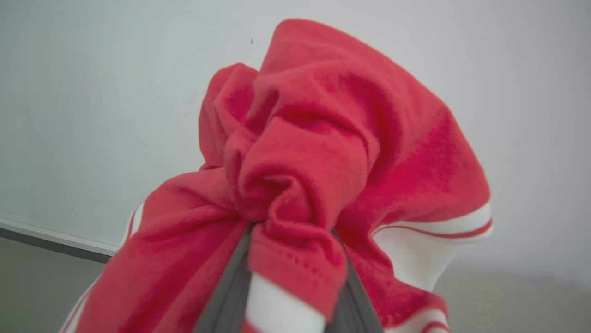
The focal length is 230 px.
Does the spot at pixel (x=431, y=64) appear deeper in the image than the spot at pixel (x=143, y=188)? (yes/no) no
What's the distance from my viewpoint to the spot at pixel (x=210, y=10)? 31.8 cm
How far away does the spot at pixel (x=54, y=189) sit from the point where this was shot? 46.2 cm
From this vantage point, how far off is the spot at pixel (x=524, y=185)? 41.8 cm
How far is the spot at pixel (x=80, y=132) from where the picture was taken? 40.4 cm
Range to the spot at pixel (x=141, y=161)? 42.8 cm
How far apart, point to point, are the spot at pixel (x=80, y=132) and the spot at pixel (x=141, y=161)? 12.3 cm
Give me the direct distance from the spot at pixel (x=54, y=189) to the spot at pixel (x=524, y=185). 98.6 cm
